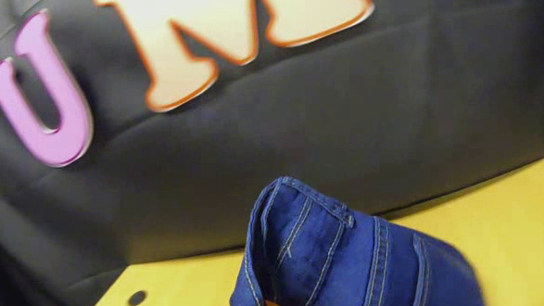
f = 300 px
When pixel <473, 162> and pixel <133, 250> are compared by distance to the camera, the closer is pixel <473, 162>.
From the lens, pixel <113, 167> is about 52.8 cm away.
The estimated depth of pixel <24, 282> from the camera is 60.3 cm.
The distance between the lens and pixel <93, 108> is 48.8 cm.
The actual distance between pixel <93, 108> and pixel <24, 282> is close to 71.6 cm.
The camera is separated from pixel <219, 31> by 43.1 cm.
